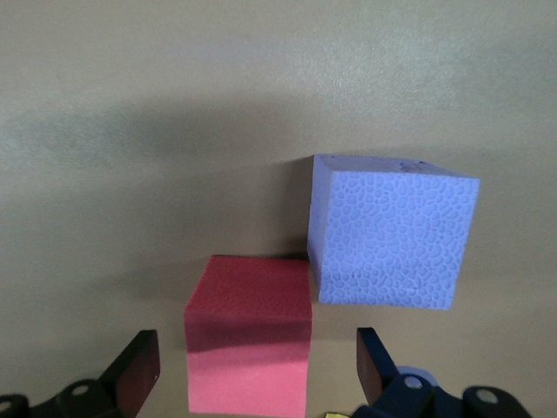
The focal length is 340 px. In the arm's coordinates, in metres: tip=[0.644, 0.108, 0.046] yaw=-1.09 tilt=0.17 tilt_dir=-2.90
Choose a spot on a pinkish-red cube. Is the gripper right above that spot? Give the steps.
Pinkish-red cube: at (250, 344)
Spot straight below the gripper: (258, 333)
Gap right in the image: about -0.003 m
Gap up in the image: about 0.003 m
Image right, in the arm's axes = (cos(yaw), sin(yaw)) = (cos(-1.09), sin(-1.09)) = (0.462, -0.887)
Image up, in the arm's axes = (-sin(yaw), cos(yaw)) = (0.887, 0.462)
Move = gap right * image right + gap up * image up = -0.003 * (0.462, -0.887) + 0.003 * (0.887, 0.462) = (0.001, 0.004) m
Goal = tip + move = (0.644, 0.108) + (0.001, 0.004) = (0.645, 0.112) m
Distance to move = sqrt(0.001^2 + 0.004^2) = 0.004 m
Lined up (within 0.02 m)? 0.004 < 0.02, so yes
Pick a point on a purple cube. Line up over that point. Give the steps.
Purple cube: at (392, 232)
Spot straight below the gripper: (258, 333)
Gap right in the image: about 0.056 m
Gap up in the image: about 0.056 m
Image right, in the arm's axes = (cos(yaw), sin(yaw)) = (cos(-1.09), sin(-1.09)) = (0.462, -0.887)
Image up, in the arm's axes = (-sin(yaw), cos(yaw)) = (0.887, 0.462)
Move = gap right * image right + gap up * image up = 0.056 * (0.462, -0.887) + 0.056 * (0.887, 0.462) = (0.076, -0.024) m
Goal = tip + move = (0.644, 0.108) + (0.076, -0.024) = (0.720, 0.084) m
Distance to move = sqrt(0.076^2 + (-0.024)^2) = 0.080 m
Lined up before moving (within 0.02 m)? 0.080 >= 0.02, so no
